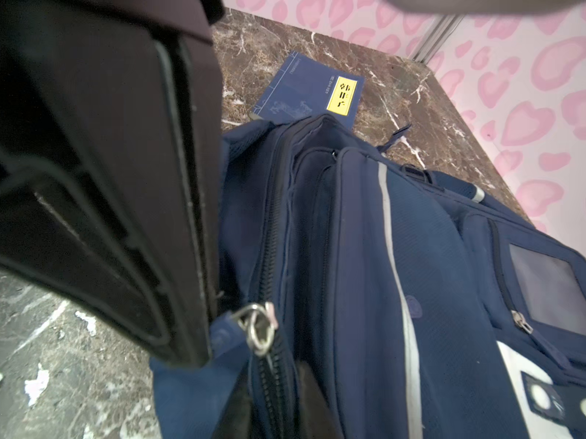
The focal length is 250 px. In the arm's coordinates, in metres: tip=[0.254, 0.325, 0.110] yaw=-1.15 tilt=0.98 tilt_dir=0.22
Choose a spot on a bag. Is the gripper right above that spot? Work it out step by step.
Bag: at (423, 321)
Where the gripper would land: (271, 360)
Offset right in the picture ≈ 0.124 m
Offset up in the picture ≈ 0.021 m
Picture right, in the arm's axes = (cos(yaw), sin(yaw)) = (cos(-1.15), sin(-1.15)) = (0.408, -0.913)
Picture up, in the arm's axes = (-sin(yaw), cos(yaw)) = (0.913, 0.408)
Move = offset right · picture right + offset up · picture up = 0.124 · (0.408, -0.913) + 0.021 · (0.913, 0.408) = (0.070, -0.105) m
Target = tip + move = (0.254, 0.325) + (0.070, -0.105) = (0.324, 0.220) m
Distance to move = √(0.070² + (-0.105)²) = 0.126 m
Lined up (within 0.02 m)? 0.126 ≥ 0.02, so no
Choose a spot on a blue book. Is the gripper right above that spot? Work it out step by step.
Blue book: at (309, 89)
Where the gripper would land: (271, 360)
Offset right in the picture ≈ 0.094 m
Offset up in the picture ≈ 0.332 m
Picture right, in the arm's axes = (cos(yaw), sin(yaw)) = (cos(-1.15), sin(-1.15)) = (0.408, -0.913)
Picture up, in the arm's axes = (-sin(yaw), cos(yaw)) = (0.913, 0.408)
Move = offset right · picture right + offset up · picture up = 0.094 · (0.408, -0.913) + 0.332 · (0.913, 0.408) = (0.341, 0.050) m
Target = tip + move = (0.254, 0.325) + (0.341, 0.050) = (0.595, 0.375) m
Distance to move = √(0.341² + 0.050²) = 0.345 m
Lined up (within 0.02 m)? 0.345 ≥ 0.02, so no
